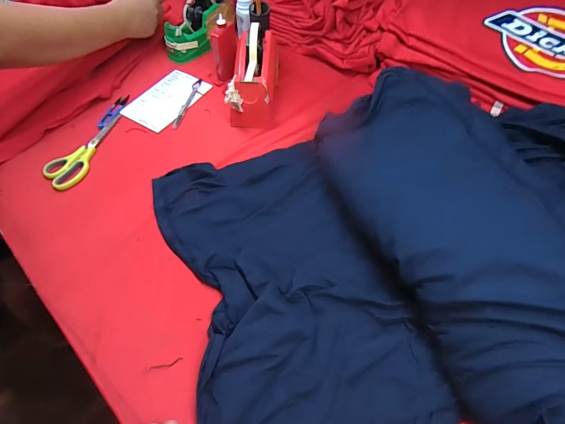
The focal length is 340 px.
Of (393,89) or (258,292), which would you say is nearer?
(258,292)

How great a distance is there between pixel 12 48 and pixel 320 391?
629 mm

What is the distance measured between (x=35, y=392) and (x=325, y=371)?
3.802 feet

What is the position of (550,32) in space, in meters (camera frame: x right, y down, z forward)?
(0.430, -0.290, 0.591)

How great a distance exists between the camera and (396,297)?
43.2 cm

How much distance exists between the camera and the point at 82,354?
0.398 meters

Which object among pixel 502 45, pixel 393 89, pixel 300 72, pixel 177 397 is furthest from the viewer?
pixel 300 72

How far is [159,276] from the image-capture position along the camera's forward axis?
0.467 metres

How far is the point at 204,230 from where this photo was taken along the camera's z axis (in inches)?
19.52

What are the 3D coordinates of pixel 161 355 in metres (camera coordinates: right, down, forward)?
(-0.149, 0.175, 0.409)

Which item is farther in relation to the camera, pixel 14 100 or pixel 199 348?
pixel 14 100

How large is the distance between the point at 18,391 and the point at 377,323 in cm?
125.2

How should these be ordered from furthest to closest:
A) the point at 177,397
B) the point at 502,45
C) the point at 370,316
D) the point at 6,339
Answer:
the point at 6,339 → the point at 502,45 → the point at 370,316 → the point at 177,397

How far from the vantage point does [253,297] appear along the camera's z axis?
0.426m

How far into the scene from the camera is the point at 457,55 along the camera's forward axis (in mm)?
596

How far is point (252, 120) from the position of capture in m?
0.611

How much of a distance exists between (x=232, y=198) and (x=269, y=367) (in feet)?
0.827

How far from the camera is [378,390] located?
1.254 ft

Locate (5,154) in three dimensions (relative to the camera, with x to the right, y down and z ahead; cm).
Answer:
(-49.4, -10.3, 57.5)

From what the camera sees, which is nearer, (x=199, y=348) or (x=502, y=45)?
(x=199, y=348)

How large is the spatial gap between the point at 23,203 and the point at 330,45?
2.073 ft

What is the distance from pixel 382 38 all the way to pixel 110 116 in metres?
0.533

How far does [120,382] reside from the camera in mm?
385
